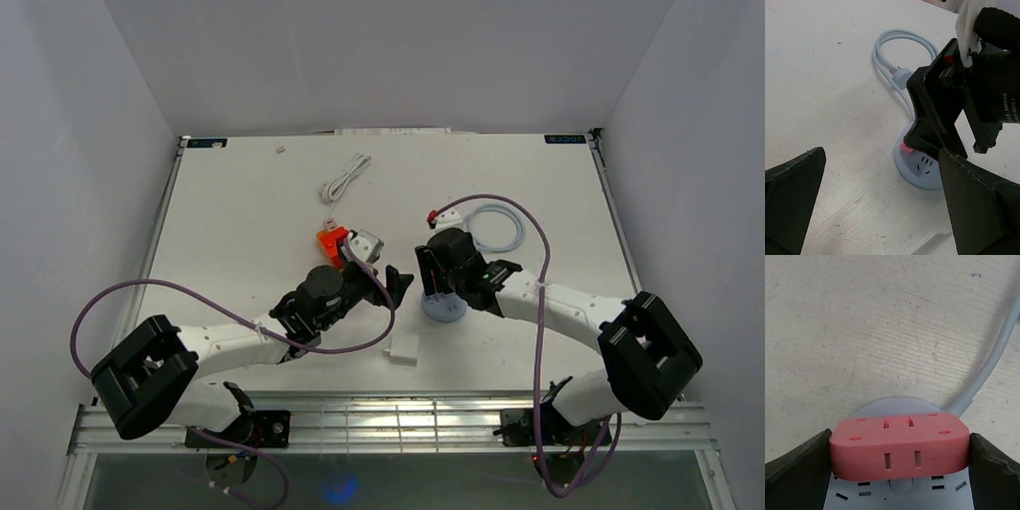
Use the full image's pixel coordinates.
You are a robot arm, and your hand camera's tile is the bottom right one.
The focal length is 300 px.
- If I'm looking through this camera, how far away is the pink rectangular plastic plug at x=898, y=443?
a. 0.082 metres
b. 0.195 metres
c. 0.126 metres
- c
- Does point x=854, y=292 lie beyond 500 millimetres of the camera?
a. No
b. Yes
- a
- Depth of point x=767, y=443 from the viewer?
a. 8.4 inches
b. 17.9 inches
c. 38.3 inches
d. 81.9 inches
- a
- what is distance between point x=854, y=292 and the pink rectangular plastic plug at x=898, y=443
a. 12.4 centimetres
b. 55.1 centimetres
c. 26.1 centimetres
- a
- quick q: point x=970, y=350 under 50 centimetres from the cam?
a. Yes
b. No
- a
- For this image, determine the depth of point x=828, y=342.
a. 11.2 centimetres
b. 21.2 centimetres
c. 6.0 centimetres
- b
